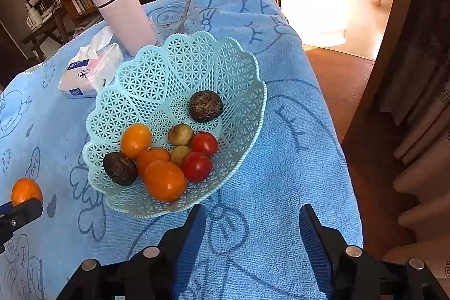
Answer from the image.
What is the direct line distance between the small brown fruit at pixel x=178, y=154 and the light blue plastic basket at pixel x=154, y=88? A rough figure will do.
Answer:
About 117 mm apart.
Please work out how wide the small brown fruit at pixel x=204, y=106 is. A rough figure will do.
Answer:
38 mm wide.
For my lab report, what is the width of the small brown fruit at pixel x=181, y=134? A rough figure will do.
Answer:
roughly 26 mm
